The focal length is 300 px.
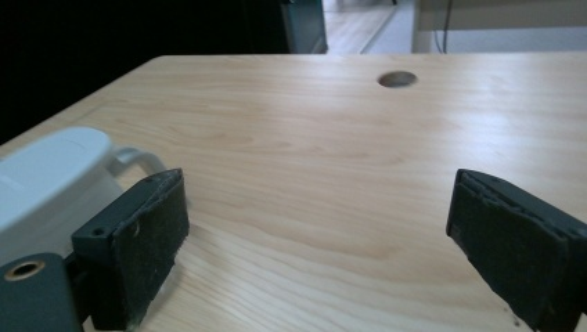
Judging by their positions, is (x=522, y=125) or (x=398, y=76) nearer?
(x=522, y=125)

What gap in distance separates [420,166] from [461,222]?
195mm

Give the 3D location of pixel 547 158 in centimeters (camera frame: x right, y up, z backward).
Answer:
(21.1, 0.6, -24.8)

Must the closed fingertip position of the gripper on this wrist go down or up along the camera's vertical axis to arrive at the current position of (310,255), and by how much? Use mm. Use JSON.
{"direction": "down", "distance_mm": 59}

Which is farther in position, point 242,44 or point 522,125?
point 242,44

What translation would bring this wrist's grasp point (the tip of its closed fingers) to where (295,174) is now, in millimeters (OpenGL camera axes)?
(-6, -2, -178)

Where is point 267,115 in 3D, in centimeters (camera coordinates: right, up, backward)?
(-3.2, 6.4, -38.7)

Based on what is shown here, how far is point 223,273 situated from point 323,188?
0.109m

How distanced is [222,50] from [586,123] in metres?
1.363

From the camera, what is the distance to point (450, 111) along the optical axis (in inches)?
12.69

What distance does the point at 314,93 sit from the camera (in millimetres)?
410

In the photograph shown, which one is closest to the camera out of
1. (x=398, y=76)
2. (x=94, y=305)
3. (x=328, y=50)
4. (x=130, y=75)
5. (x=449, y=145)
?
(x=94, y=305)

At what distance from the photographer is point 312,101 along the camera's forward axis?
1.291ft

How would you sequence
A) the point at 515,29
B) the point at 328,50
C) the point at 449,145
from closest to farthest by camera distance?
the point at 449,145
the point at 515,29
the point at 328,50

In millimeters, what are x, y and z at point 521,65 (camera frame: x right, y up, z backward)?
(282, 124, -368)

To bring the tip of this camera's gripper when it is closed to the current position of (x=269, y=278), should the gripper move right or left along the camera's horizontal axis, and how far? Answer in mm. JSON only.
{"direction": "left", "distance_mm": 26}

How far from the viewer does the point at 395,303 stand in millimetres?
184

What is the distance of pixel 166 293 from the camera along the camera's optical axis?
0.217 meters

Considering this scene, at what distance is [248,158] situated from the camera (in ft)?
1.064

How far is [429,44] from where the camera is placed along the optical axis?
53.98 inches

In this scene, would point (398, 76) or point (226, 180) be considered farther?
point (398, 76)

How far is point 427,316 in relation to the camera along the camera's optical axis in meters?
0.175

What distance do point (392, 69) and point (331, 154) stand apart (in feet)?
0.655

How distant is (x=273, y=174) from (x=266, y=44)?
4.268ft

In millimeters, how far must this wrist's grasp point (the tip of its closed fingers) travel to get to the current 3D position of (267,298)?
123

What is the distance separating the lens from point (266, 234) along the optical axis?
0.242 m

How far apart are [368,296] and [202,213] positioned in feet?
0.524
